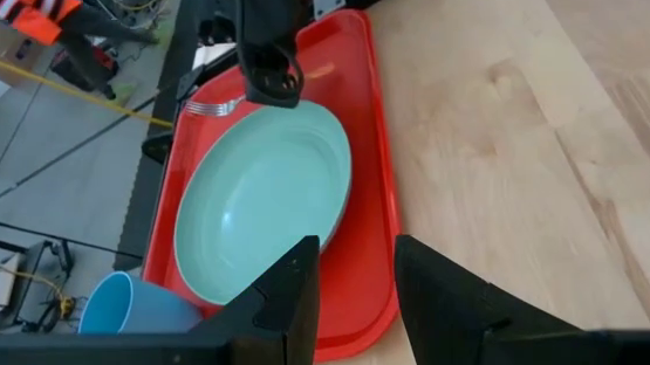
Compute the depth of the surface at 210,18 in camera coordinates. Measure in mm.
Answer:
It's roughly 372 mm from the lens.
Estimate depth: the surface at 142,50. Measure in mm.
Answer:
Estimated at 3544 mm.
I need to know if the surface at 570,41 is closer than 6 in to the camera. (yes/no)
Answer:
No
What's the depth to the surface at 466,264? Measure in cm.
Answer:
About 29.8 cm from the camera.
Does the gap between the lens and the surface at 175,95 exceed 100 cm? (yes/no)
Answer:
Yes
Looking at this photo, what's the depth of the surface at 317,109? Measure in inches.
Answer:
16.8 in, roughly.
